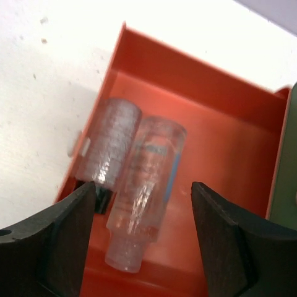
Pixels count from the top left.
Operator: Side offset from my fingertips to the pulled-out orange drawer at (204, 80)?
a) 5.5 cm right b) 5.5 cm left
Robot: a
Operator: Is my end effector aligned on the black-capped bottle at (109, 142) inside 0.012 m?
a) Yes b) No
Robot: b
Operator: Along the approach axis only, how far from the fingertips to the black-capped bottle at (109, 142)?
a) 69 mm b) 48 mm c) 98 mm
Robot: b
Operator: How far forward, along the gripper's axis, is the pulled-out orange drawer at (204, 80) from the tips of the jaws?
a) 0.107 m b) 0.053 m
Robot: a
